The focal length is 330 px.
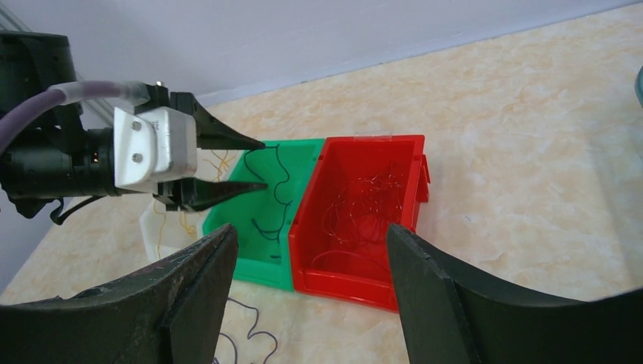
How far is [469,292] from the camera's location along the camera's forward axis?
0.239 feet

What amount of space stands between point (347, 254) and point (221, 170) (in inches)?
9.94

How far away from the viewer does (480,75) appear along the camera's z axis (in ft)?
1.63

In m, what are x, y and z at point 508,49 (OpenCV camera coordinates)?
(0.295, -0.212, 0.512)

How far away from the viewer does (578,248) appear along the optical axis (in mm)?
304

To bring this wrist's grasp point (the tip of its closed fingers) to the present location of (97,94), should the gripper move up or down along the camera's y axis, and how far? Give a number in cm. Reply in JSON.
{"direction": "up", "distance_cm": 7.0}

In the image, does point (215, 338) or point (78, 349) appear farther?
point (215, 338)

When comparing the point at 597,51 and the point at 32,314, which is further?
the point at 597,51

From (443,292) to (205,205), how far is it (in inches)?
9.56

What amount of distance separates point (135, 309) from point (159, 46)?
0.77m

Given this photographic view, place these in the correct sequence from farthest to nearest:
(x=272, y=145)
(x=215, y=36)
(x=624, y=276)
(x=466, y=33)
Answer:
(x=215, y=36) > (x=466, y=33) > (x=272, y=145) > (x=624, y=276)

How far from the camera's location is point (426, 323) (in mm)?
98

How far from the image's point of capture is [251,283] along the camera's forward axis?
41.2 centimetres

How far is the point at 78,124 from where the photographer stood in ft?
0.80

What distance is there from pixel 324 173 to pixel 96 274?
42.9 cm

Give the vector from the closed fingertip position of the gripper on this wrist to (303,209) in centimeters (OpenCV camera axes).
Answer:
(-1.5, 0.6, 19.8)

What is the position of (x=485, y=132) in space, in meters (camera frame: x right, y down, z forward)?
(0.214, -0.068, 0.427)

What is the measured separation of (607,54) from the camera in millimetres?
435

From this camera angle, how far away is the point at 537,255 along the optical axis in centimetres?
31.3

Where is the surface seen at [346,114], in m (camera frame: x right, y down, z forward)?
(0.041, -0.119, 0.556)

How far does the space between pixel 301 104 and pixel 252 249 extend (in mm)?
304

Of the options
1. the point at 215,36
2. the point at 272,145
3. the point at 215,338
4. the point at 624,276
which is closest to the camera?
the point at 215,338

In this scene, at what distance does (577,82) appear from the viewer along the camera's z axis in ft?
1.39

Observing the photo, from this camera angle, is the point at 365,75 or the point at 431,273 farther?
the point at 365,75

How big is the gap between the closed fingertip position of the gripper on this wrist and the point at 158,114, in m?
0.12

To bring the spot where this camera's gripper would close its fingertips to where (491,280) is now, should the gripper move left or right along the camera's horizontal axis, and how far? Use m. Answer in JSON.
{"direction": "right", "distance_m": 0.048}
